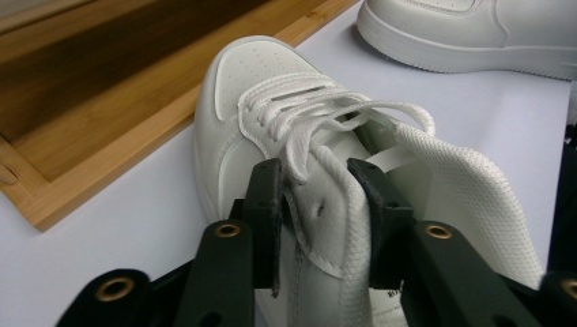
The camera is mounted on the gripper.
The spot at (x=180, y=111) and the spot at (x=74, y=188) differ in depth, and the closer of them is the spot at (x=74, y=188).
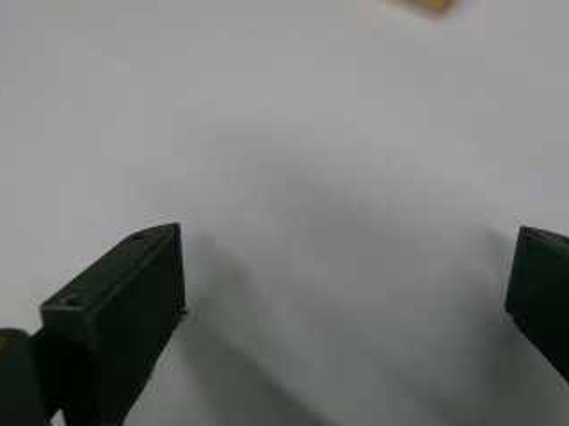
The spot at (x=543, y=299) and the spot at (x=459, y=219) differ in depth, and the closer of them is the spot at (x=543, y=299).
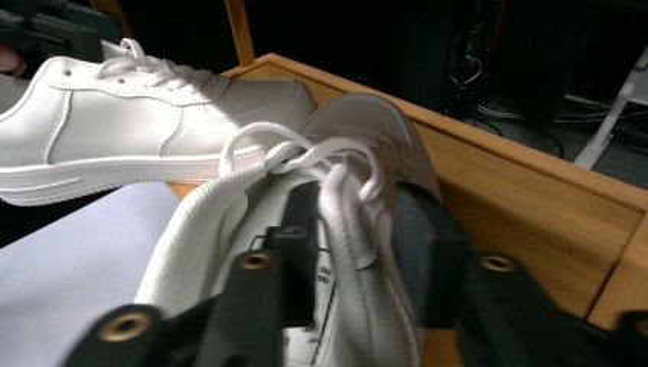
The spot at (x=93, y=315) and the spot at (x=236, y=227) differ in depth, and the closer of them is the spot at (x=236, y=227).
